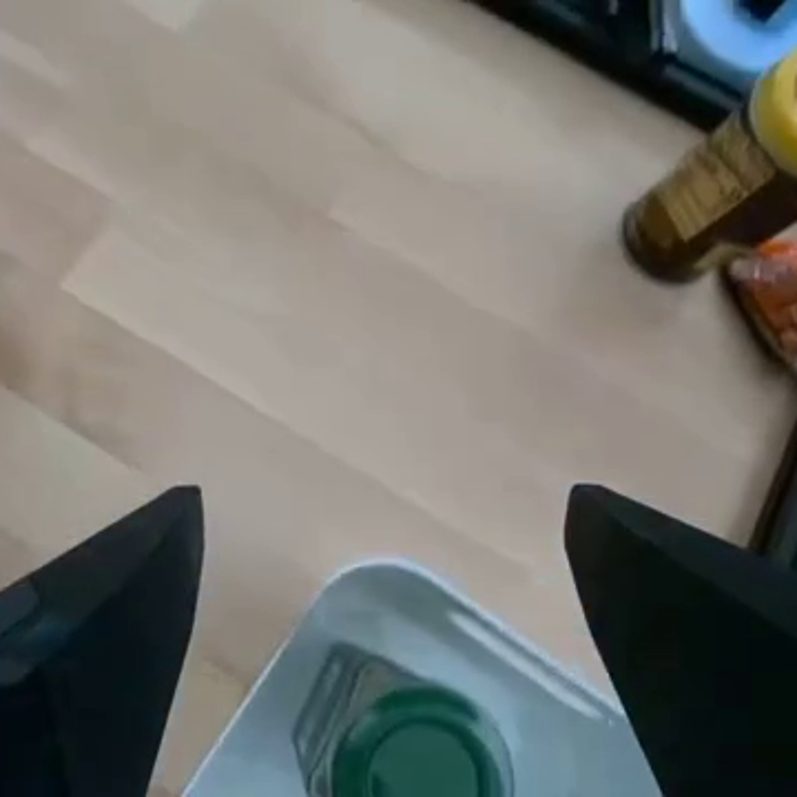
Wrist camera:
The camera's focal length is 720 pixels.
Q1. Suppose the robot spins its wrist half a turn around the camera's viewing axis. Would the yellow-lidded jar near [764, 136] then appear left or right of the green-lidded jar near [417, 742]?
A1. left

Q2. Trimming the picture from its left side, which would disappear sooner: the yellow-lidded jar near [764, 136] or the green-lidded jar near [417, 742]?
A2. the green-lidded jar

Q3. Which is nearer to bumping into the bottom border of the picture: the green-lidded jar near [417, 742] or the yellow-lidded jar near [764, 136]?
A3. the green-lidded jar

